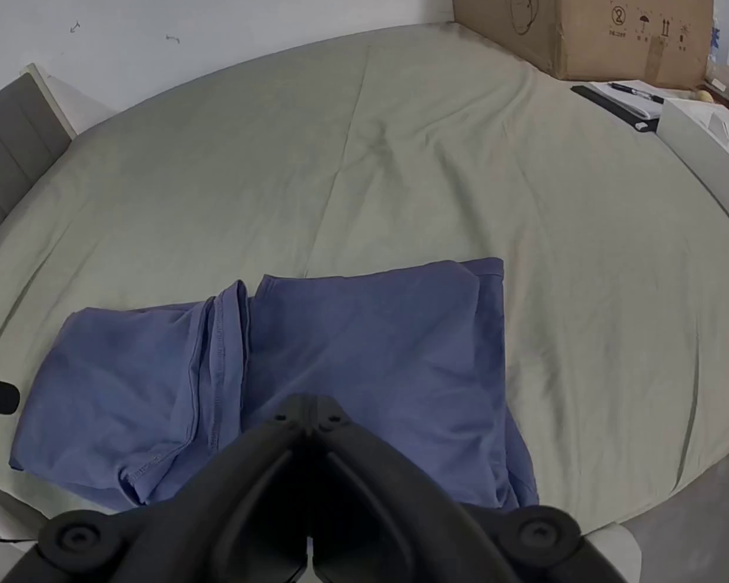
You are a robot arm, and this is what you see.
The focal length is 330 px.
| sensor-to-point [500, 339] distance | 217 mm |
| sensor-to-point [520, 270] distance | 263 mm |
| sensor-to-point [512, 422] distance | 190 mm |
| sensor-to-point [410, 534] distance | 51 mm |
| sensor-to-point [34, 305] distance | 314 mm |
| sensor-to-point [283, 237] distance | 320 mm |
